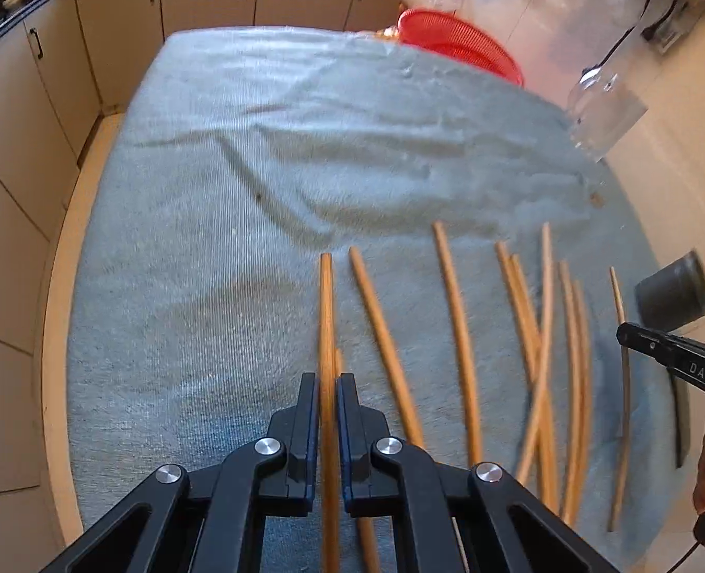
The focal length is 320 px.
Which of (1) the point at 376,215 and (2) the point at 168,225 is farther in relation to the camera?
(1) the point at 376,215

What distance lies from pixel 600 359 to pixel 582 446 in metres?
0.084

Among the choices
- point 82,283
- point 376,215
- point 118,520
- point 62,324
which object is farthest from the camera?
point 62,324

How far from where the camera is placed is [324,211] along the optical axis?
191 mm

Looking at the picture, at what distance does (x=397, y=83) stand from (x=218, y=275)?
274 mm

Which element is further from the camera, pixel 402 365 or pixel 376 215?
pixel 376 215

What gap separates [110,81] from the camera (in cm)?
88.0

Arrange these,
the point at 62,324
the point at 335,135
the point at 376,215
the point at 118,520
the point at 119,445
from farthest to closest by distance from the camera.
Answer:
the point at 62,324
the point at 335,135
the point at 376,215
the point at 119,445
the point at 118,520

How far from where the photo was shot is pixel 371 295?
0.173 m

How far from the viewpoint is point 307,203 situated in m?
0.191

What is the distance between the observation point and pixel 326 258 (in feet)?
0.583

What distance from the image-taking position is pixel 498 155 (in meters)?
0.281

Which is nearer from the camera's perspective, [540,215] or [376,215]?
[376,215]

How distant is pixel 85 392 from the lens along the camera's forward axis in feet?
0.362

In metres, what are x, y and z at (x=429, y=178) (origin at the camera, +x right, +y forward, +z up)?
(0.060, 0.232, 0.083)

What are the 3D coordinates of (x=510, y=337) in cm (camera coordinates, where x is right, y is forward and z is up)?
(10.6, 19.4, -3.3)

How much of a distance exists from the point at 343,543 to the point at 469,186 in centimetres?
25.9

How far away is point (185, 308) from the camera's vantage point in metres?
0.145

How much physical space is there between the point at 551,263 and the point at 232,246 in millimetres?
234

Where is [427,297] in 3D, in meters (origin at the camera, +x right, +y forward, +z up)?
(0.044, 0.187, -0.006)

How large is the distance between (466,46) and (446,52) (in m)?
0.069

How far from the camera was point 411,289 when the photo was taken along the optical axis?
18.6 centimetres

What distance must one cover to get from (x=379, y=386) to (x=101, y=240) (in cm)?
17.8
